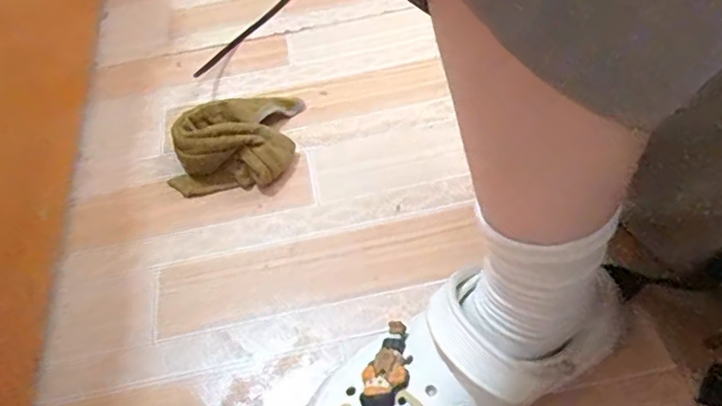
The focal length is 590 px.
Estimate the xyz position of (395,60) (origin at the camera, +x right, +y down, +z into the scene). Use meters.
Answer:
(0.038, -0.156, 0.651)

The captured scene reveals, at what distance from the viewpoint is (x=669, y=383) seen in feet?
1.312

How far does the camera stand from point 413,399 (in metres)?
0.347

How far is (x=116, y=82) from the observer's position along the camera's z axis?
65.7cm

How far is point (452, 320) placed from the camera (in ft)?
1.176

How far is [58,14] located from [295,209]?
23.51 inches

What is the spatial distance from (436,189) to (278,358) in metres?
0.199

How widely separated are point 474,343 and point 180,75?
0.478 m

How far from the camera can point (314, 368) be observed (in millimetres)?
436

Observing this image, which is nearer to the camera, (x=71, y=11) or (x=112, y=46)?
(x=112, y=46)

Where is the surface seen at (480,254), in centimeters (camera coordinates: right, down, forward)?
(9.5, 4.0, 46.9)

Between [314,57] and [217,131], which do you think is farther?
[314,57]

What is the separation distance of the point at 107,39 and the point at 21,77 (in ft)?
1.003

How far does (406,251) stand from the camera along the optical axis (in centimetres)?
49.2

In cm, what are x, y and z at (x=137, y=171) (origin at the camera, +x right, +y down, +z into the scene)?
(-21.9, -3.1, 58.1)

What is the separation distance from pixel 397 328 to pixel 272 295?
0.142 metres

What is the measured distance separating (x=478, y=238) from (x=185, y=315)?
246mm

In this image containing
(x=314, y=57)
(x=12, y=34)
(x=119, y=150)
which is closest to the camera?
(x=119, y=150)

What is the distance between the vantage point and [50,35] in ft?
2.941

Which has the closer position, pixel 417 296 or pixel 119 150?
pixel 417 296

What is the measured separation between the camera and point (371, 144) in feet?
1.884

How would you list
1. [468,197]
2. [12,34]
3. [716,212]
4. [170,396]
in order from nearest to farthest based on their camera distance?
[716,212]
[170,396]
[468,197]
[12,34]

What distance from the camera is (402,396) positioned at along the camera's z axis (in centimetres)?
35.0
